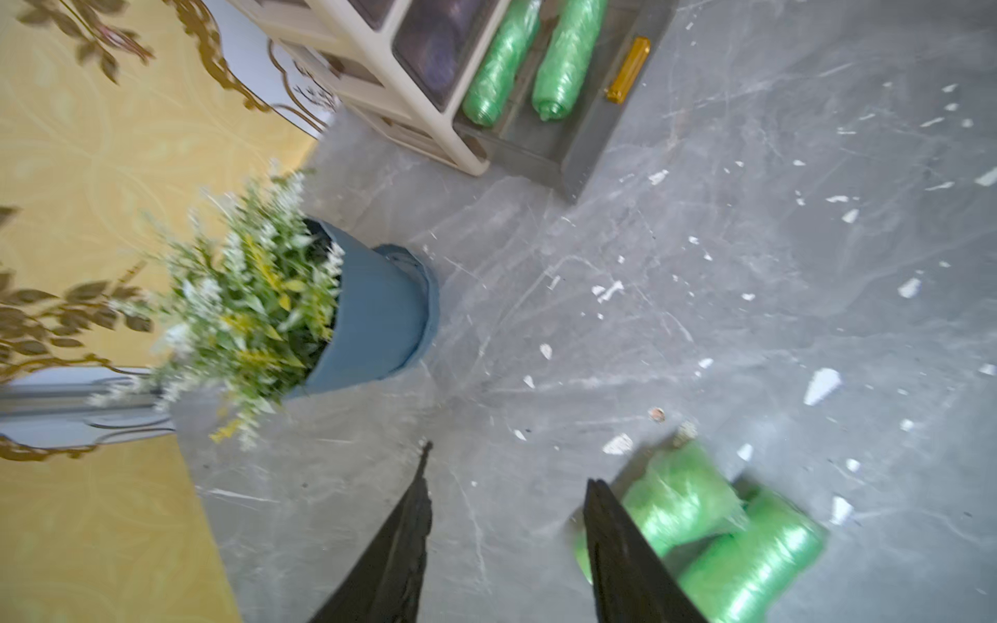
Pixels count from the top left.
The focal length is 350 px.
(1) Alignment to the green roll at x=753, y=563, two components please: lateral and vertical. Report lengths in inches. Answer in a sentence.
Solution: Along its own axes, the gripper should go toward the green roll at x=753, y=563 by 5.7 in right and 5.1 in down.
(2) Give me the side offset to the potted plant at x=292, y=310, measured from the fingertips. Report lengths in inches. Answer in a sentence.
Solution: Taken left-right from the claw, the potted plant at x=292, y=310 is located 5.0 in left.
(3) How far does the camera sit from the potted plant at x=292, y=310, in inches? Answer in a sentence.
Solution: From the viewpoint of this photo, the potted plant at x=292, y=310 is 8.3 in away.
(4) Forward gap along the gripper's pointing direction between gripper tips and the green roll at x=753, y=563, in inches? Answer in a sentence.
Solution: Along the tool axis, the green roll at x=753, y=563 sits beyond the tool tip by 2.1 in.
